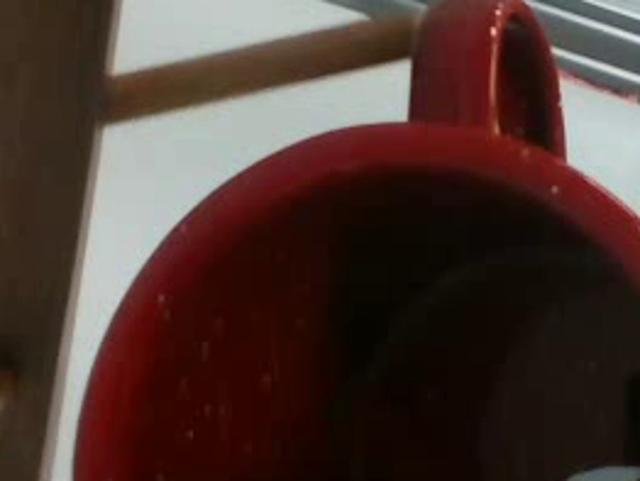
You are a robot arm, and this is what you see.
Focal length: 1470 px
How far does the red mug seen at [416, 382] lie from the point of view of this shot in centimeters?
24.9 centimetres
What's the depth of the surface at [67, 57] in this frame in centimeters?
26.2 centimetres
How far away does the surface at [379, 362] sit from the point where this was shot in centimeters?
24.8 centimetres
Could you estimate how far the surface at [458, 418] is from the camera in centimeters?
24.9 centimetres
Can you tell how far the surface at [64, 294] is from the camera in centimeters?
29.9 centimetres
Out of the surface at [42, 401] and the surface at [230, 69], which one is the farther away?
The surface at [42, 401]
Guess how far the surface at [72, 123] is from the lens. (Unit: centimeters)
27.1 centimetres
